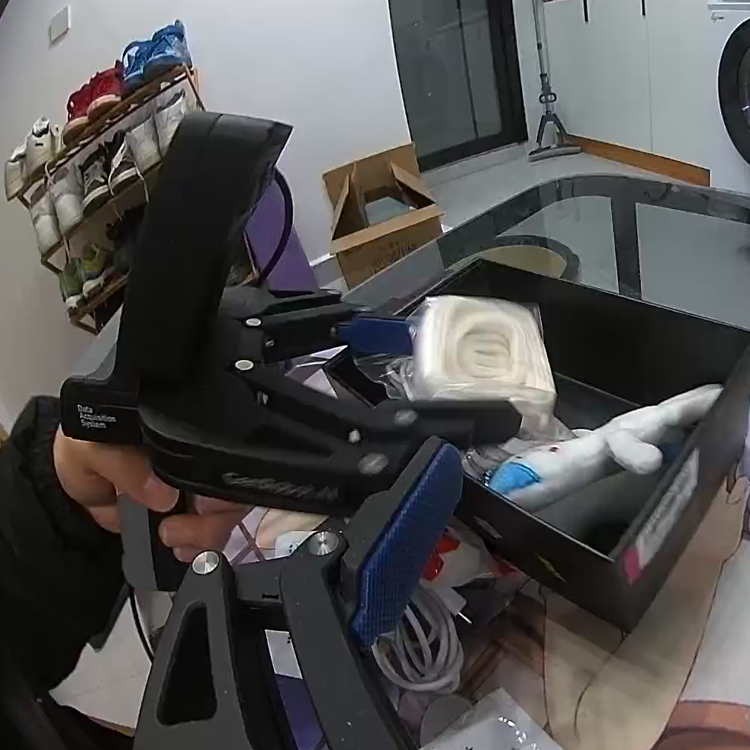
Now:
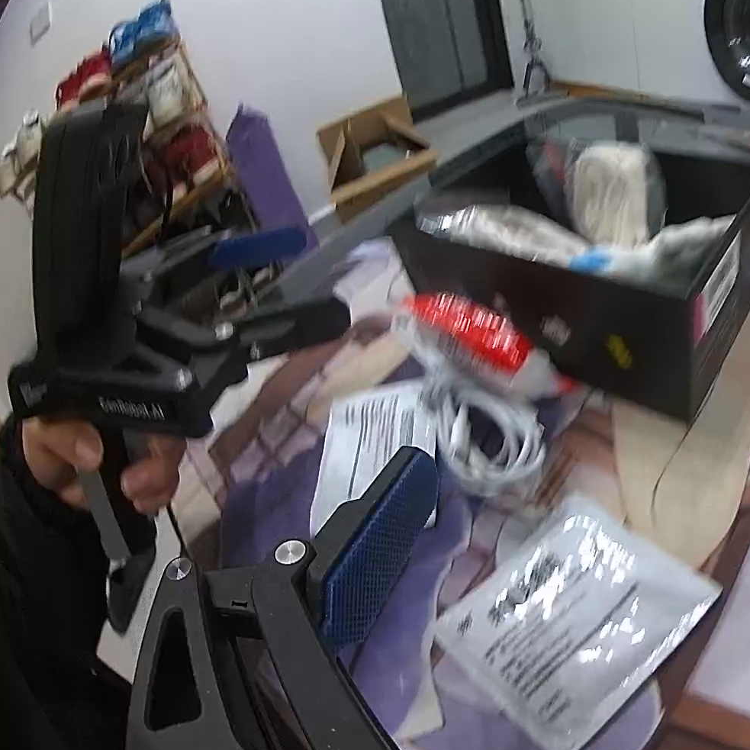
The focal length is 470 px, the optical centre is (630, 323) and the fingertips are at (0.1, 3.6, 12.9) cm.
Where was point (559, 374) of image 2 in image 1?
[493, 560]
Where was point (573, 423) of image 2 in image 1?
[505, 611]
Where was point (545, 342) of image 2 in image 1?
[479, 530]
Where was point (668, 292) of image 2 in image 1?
[596, 551]
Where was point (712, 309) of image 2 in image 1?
[652, 544]
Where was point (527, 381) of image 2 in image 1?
[454, 573]
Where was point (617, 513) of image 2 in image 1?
[538, 717]
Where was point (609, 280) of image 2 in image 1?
[532, 522]
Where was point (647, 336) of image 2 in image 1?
[577, 568]
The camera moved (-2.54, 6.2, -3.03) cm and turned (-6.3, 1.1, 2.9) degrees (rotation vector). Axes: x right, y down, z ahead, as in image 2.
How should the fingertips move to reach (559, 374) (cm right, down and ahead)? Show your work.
In image 1: (493, 560)
Lens distortion: too large to triangulate
Depth ≈ 22.7 cm
Right of the camera = (x − centre x) × depth ÷ focal length = (559 − 630) × 22.7 ÷ 470 = -3.4 cm
Down from the camera = (y − centre y) × depth ÷ focal length = (374 − 323) × 22.7 ÷ 470 = 2.5 cm
Offset = (right, down, depth) − fingertips = (-3.4, 2.5, 22.7) − (0.1, 3.6, 12.9) = (-3.5, -1.1, 9.8) cm
Between the fingers? no
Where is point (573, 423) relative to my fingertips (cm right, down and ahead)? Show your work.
In image 1: (505, 611)
Lens distortion: too large to triangulate
Depth ≈ 21.2 cm
Right of the camera = (x − centre x) × depth ÷ focal length = (573 − 630) × 21.2 ÷ 470 = -2.6 cm
Down from the camera = (y − centre y) × depth ÷ focal length = (423 − 323) × 21.2 ÷ 470 = 4.5 cm
Offset = (right, down, depth) − fingertips = (-2.6, 4.5, 21.2) − (0.1, 3.6, 12.9) = (-2.7, 0.9, 8.3) cm
Between the fingers? no
